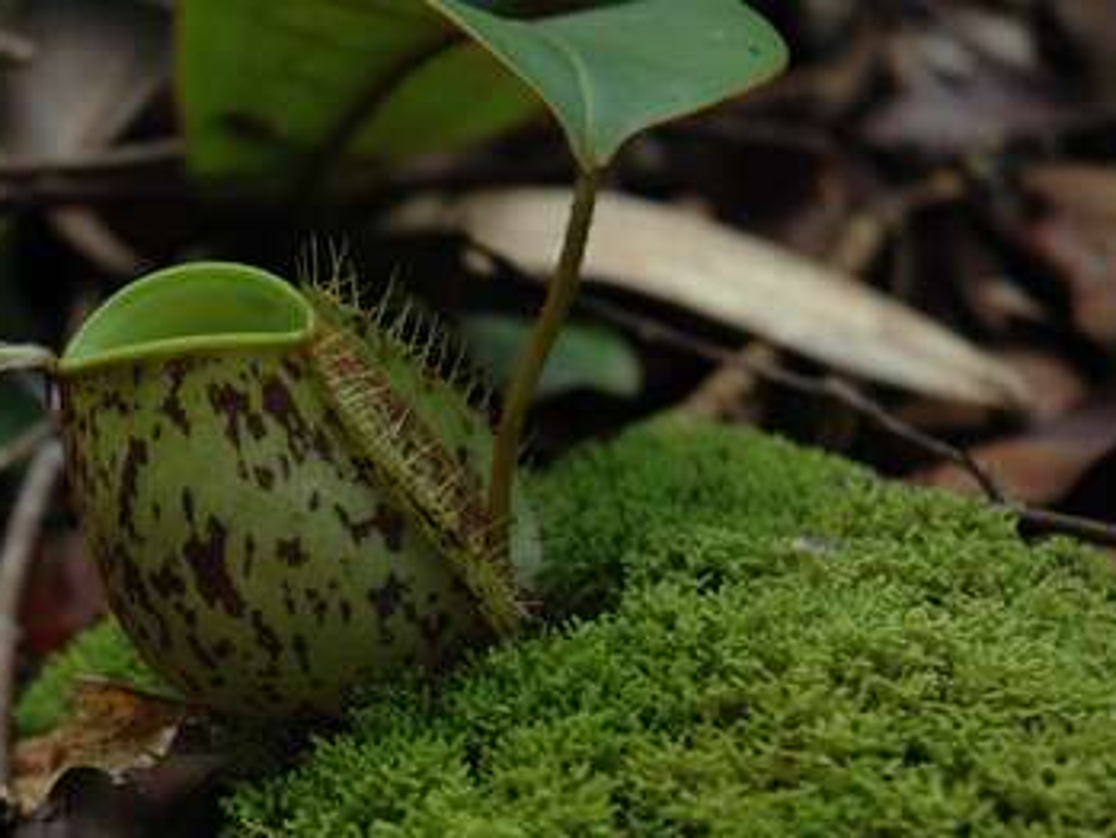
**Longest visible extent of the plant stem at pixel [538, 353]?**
5.5 cm

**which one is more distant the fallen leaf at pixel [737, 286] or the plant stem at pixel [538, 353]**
the fallen leaf

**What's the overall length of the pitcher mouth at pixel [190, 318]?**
3.8 cm

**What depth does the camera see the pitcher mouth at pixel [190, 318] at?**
43.0 cm

